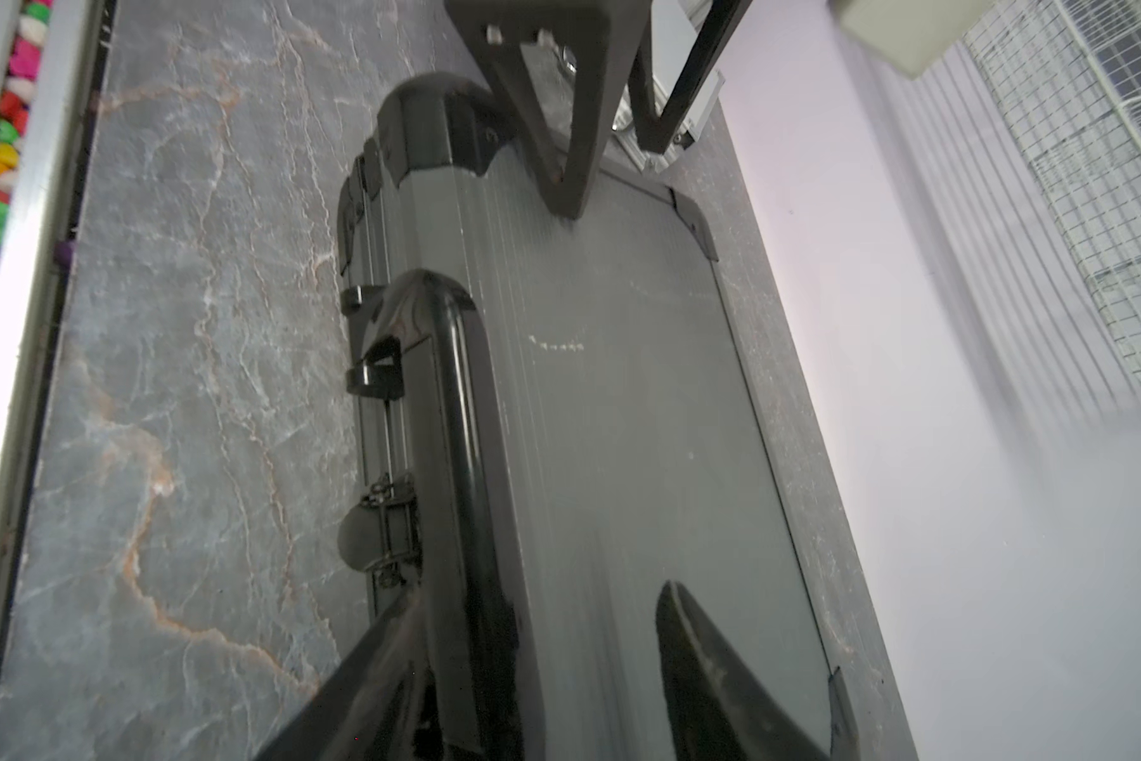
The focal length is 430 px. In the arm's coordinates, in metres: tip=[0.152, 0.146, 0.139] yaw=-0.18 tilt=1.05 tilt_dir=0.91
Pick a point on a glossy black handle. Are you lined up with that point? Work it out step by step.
Glossy black handle: pixel (459, 428)
Where the gripper would land if lowered vertically: (509, 609)
Offset right in the image: about -0.017 m
Offset up in the image: about 0.040 m
Image right, in the arm's axes = (cos(yaw), sin(yaw)) = (cos(-0.18), sin(-0.18)) = (0.984, -0.179)
Image up, in the arm's axes = (-sin(yaw), cos(yaw)) = (0.179, 0.984)
Move = offset right * image right + offset up * image up = -0.017 * (0.984, -0.179) + 0.040 * (0.179, 0.984) = (-0.010, 0.042) m
Target = tip + move = (0.152, 0.146) + (-0.010, 0.042) = (0.142, 0.188) m
Distance to move = sqrt((-0.010)^2 + 0.042^2) = 0.043 m
Lined up (within 0.02 m)? 0.043 >= 0.02, so no
